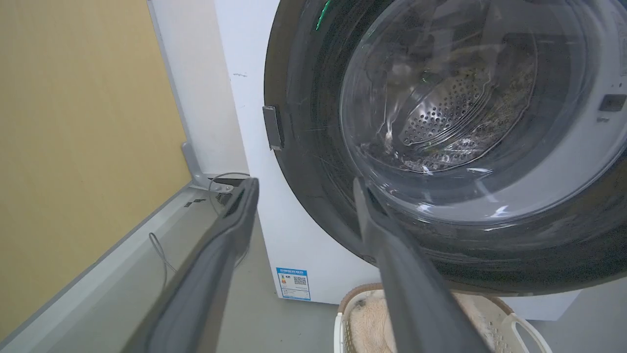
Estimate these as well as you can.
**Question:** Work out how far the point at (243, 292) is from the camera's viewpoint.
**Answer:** 63 cm

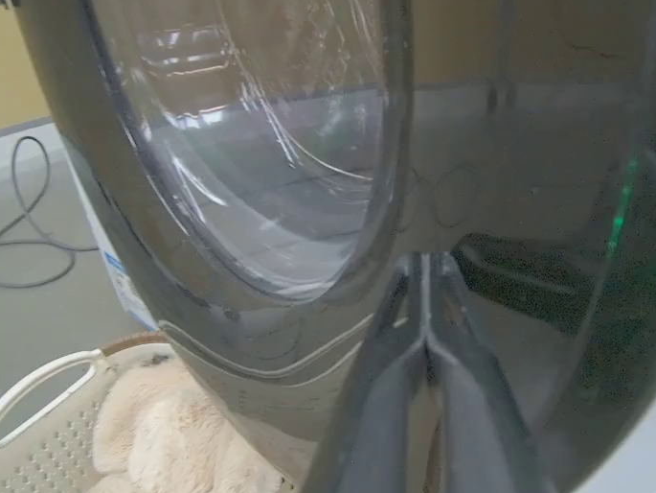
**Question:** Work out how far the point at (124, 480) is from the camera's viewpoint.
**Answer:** 43 cm

